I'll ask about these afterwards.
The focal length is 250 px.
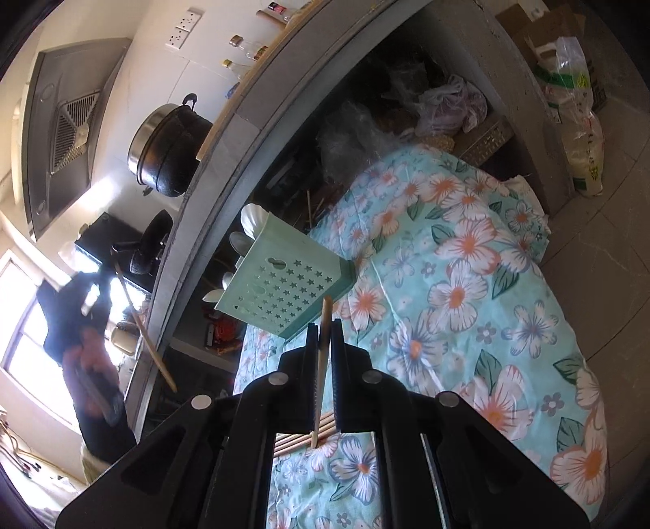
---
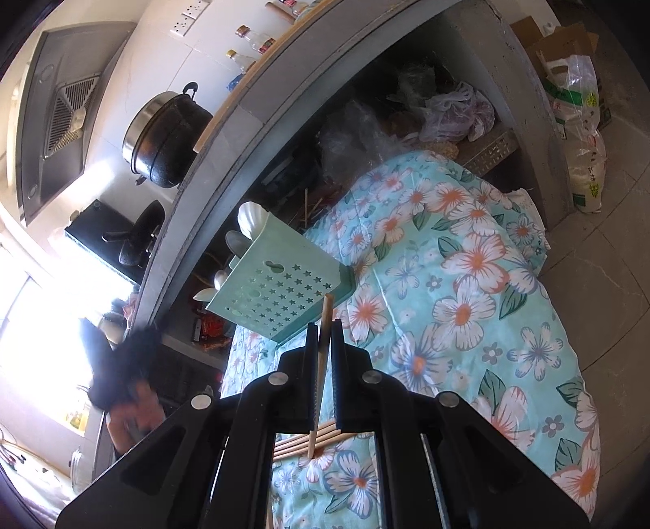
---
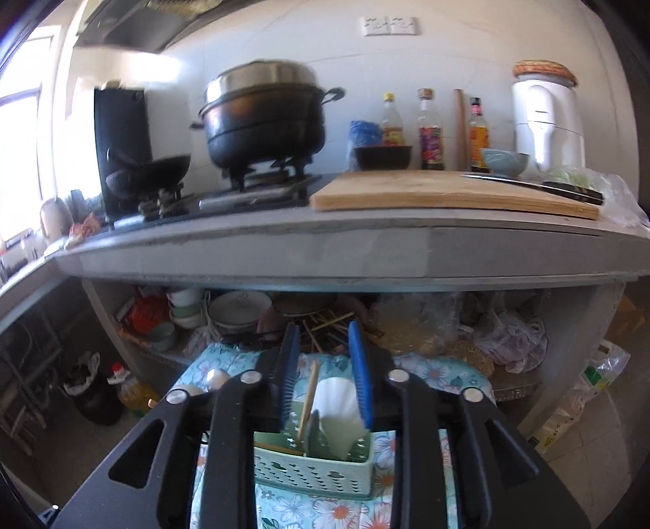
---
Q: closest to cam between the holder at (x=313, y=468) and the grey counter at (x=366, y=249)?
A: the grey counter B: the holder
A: B
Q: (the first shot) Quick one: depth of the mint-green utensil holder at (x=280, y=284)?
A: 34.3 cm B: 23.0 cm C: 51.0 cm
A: A
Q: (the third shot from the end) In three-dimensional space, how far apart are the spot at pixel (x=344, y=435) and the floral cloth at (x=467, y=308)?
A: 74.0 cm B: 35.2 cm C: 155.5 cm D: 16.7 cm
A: D
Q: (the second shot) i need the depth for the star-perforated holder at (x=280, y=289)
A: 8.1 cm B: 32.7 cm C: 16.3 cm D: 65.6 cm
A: B
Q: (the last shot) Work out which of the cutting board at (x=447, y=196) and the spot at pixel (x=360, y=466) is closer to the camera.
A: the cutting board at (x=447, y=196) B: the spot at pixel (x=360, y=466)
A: B
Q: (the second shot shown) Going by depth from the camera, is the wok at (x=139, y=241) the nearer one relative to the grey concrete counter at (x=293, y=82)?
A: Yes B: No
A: B
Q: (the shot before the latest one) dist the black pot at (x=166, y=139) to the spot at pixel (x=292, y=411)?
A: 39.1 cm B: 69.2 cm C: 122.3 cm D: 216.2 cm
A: B
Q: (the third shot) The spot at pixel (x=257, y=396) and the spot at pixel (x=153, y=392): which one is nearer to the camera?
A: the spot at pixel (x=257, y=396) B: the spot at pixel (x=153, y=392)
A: A
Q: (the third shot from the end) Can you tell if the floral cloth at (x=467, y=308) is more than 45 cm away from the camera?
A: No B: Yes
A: A
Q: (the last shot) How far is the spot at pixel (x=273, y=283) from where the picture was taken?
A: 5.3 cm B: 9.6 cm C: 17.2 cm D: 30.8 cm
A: D
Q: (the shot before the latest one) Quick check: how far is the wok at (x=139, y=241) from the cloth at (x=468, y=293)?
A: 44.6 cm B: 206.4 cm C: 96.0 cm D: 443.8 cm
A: C
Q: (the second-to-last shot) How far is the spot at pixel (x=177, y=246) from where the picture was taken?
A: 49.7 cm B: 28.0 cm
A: A
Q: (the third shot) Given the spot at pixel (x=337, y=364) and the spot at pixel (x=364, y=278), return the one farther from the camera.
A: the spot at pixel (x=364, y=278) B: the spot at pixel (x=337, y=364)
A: B
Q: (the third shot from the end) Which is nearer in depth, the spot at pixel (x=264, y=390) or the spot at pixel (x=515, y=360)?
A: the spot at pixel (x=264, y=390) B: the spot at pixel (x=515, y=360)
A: A
